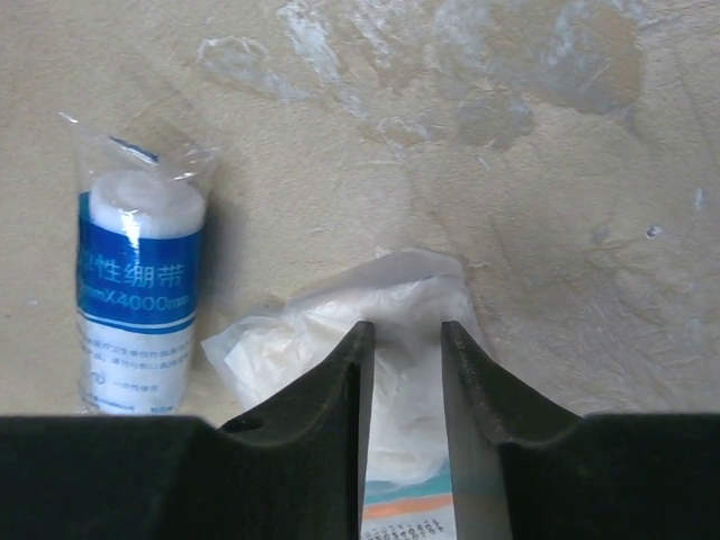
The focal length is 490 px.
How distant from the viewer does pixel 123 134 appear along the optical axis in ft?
0.52

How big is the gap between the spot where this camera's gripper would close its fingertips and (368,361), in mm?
28

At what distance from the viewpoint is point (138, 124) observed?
154mm

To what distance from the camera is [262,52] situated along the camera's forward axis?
5.27 inches

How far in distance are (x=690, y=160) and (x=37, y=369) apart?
0.25m

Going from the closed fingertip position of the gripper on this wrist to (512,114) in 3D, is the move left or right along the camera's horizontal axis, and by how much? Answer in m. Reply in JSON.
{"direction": "right", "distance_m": 0.024}

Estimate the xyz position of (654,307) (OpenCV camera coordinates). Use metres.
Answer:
(0.084, 0.011, 0.131)

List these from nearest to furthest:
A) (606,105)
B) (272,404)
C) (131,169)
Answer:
(272,404), (606,105), (131,169)

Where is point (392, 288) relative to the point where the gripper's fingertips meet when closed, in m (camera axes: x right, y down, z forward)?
(-0.005, -0.012, 0.000)

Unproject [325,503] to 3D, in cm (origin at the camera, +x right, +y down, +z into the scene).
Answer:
(-0.5, 3.2, 6.8)

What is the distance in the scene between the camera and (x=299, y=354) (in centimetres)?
16.1

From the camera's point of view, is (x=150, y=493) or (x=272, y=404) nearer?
(x=150, y=493)

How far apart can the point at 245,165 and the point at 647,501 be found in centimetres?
13.9

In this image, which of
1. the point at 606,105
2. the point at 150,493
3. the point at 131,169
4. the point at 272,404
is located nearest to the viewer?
the point at 150,493

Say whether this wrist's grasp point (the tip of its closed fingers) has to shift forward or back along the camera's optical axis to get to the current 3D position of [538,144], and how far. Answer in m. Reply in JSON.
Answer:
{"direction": "back", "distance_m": 0.026}

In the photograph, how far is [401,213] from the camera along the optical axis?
14.2 centimetres

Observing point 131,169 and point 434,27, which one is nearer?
point 434,27

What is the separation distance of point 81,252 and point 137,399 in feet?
0.17

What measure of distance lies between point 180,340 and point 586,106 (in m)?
0.14

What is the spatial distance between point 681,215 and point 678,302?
0.085ft

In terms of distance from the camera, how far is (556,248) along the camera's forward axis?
13.2 centimetres

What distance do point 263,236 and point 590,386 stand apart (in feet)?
0.38

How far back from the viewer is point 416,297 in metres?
0.15

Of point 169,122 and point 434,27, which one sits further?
point 169,122

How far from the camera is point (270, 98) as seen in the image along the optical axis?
13.9cm

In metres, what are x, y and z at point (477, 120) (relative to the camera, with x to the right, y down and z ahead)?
(0.031, -0.039, 0.125)

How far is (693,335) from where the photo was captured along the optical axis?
0.430 ft
